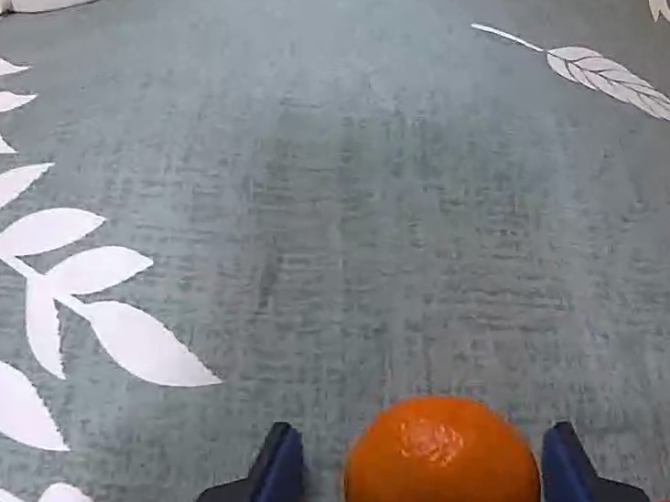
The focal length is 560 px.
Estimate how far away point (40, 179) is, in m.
0.15
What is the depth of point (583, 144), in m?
0.20
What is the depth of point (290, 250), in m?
0.16
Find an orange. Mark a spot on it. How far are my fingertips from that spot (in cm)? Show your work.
Where the fingertips would meet: at (417, 443), depth ≈ 13.1 cm
Orange: at (443, 487), depth ≈ 9.5 cm
Forward = object depth − fingertip depth = 9.5 − 13.1 = -3.6 cm
Right of the fingertips ≈ 0.5 cm
Down from the fingertips ≈ -0.1 cm
Distance = √(forward² + right² + down²) = √((-3.6)² + 0.5² + (-0.1)²) = 3.6 cm
